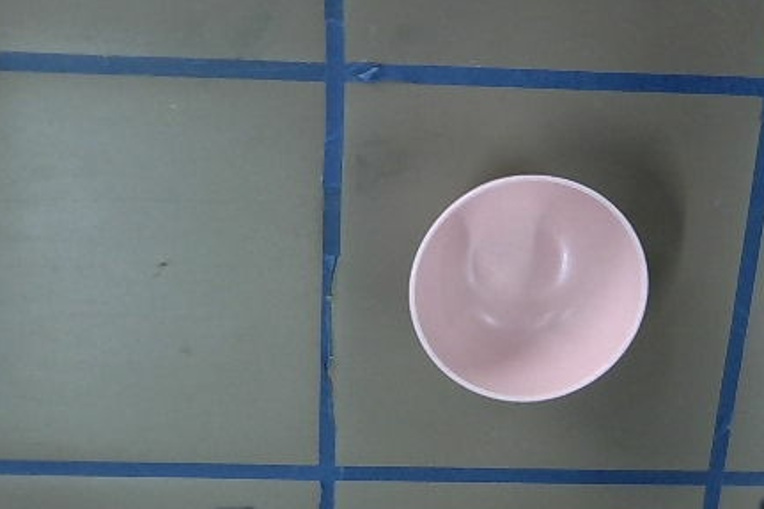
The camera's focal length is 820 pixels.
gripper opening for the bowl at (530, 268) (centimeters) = 11.9
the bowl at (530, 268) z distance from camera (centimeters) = 46.1
